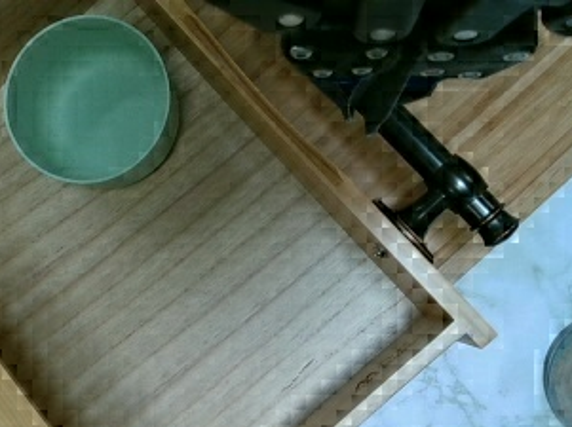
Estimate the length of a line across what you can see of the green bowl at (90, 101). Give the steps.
Actual size: about 11.5 cm
Opposite edges: (4, 101), (177, 101)
Size in the image = 177 - 4 = 173 px
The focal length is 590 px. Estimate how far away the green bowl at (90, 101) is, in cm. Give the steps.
Depth = focal length * actual size / size in the image = 590 * 11.5 / 173 = 39.2 cm
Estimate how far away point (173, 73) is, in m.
0.43
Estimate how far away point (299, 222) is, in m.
0.42
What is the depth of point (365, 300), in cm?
40.7
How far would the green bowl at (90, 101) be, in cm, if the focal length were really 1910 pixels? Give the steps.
Depth = focal length * actual size / size in the image = 1910 * 11.5 / 173 = 127.0 cm
